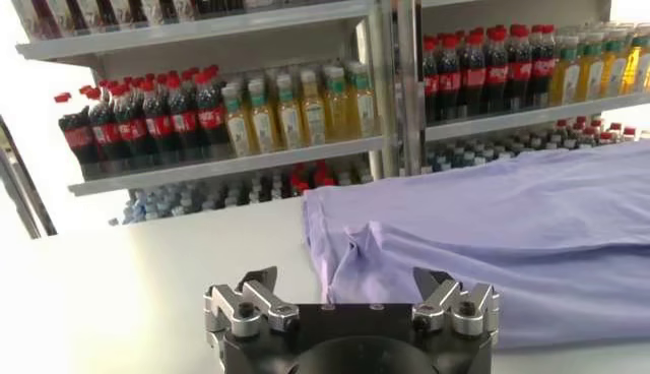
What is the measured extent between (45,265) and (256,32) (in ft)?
3.259

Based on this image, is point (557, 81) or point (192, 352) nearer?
point (192, 352)

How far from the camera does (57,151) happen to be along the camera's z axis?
1047 mm

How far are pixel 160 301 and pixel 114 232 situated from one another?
183 mm

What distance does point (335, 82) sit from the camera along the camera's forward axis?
0.923 metres

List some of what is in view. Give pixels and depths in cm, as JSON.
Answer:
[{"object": "shirt", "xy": [488, 234], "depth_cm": 31.1}]

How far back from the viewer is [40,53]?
2.717ft

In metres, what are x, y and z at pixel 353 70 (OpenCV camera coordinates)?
(0.080, -0.336, 0.924)

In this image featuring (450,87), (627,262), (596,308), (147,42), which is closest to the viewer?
(596,308)

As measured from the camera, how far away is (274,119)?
3.109 ft

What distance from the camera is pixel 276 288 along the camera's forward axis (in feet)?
0.919

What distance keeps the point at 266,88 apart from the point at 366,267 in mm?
773

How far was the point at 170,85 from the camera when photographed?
892 millimetres

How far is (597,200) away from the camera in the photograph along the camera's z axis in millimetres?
338

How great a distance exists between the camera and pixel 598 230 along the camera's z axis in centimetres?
29.4

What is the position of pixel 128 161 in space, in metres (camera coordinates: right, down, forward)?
(-0.549, -0.087, 0.929)

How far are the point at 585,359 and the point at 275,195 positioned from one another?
3.000 feet

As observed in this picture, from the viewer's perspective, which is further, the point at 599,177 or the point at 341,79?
the point at 341,79
